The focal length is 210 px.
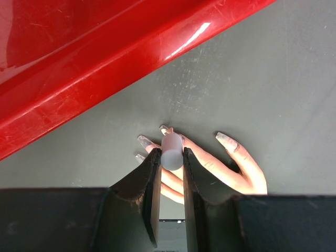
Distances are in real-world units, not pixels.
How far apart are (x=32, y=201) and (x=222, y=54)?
165 mm

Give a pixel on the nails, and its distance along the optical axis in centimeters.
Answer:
[227,142], 20.4 centimeters

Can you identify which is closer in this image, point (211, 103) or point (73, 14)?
point (73, 14)

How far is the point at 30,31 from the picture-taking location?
0.126 meters

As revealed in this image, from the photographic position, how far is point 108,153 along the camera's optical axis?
0.189 metres

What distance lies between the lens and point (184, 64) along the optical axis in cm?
16.4

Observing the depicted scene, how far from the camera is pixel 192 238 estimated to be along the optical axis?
0.070m

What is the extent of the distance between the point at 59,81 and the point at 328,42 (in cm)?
22.4

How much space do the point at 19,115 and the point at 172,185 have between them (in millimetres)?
157

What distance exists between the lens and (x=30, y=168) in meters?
0.178

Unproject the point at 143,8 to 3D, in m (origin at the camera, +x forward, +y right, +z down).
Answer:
(0.125, -0.017, -0.072)

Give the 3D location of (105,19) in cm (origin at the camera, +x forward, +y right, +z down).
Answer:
(13.2, -4.2, -7.0)

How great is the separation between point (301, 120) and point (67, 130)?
240mm

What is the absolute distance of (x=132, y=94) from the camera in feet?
0.545

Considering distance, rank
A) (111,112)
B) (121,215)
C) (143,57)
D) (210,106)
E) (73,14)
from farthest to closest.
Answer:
(210,106)
(111,112)
(73,14)
(143,57)
(121,215)

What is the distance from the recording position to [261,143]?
231mm

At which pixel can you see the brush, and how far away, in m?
[171,150], 0.132 m

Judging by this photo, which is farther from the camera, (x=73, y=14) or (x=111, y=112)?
(x=111, y=112)

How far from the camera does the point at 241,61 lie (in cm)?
17.5
